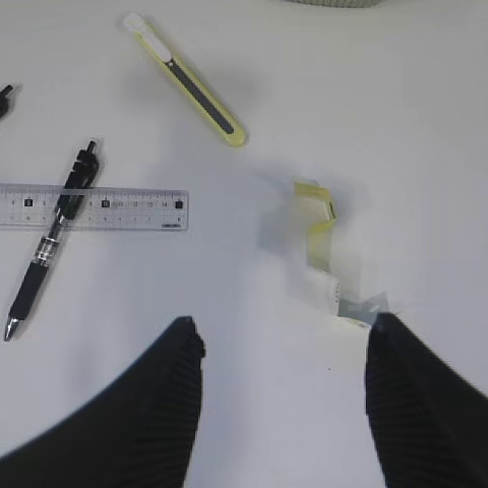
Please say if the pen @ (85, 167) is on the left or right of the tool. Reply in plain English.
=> To line up with the pen @ (85, 167), the gripper must shift left.
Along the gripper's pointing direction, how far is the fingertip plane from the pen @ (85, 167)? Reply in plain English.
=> The pen @ (85, 167) lies ahead of the gripper tips, along the gripper axis, by 24.4cm.
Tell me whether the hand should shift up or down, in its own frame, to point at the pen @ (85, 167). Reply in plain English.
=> In the gripper's own frame, the vertical direction toward the pen @ (85, 167) is down.
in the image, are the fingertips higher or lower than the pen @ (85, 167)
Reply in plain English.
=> The fingertips are lower in the image.
